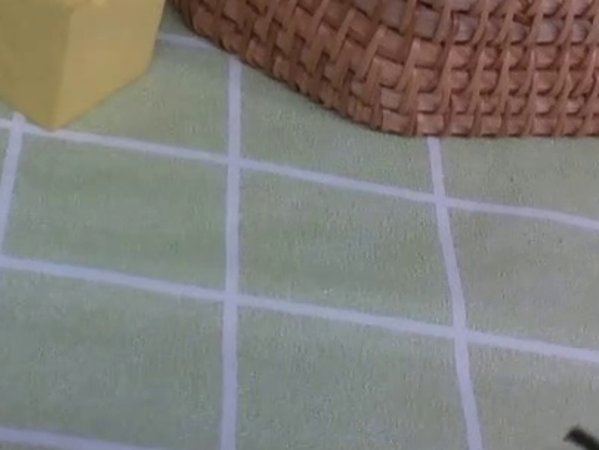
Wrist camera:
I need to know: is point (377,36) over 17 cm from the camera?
Yep.
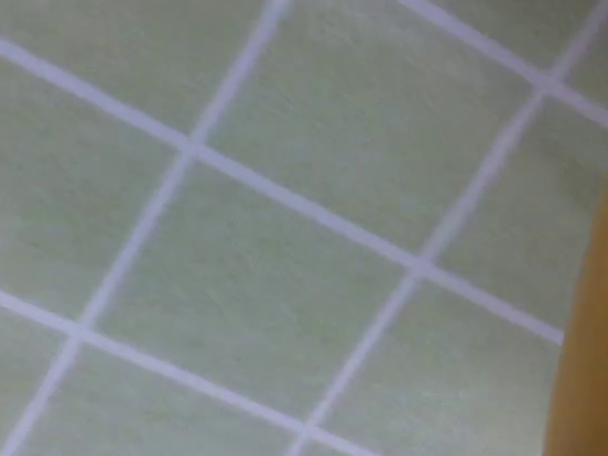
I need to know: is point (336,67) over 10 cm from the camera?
Yep.
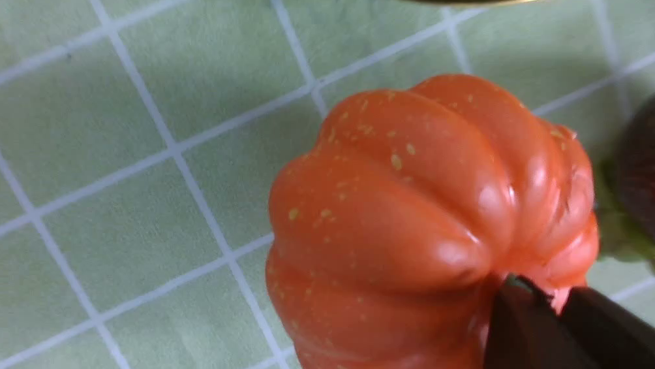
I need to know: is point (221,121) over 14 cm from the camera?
Yep.
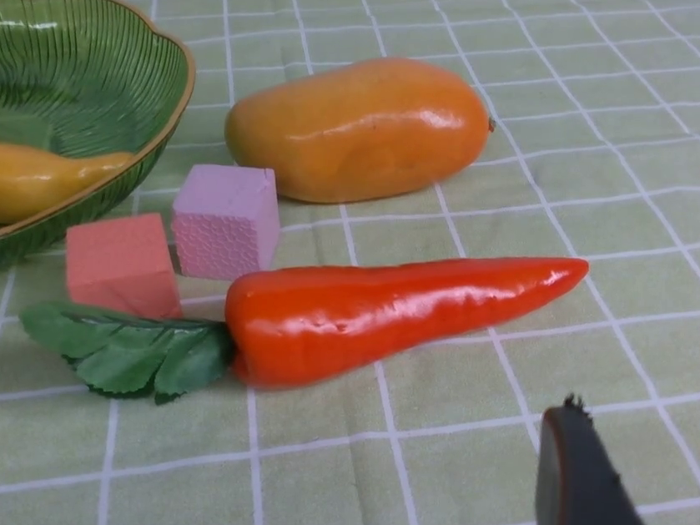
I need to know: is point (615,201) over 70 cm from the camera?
Nope.
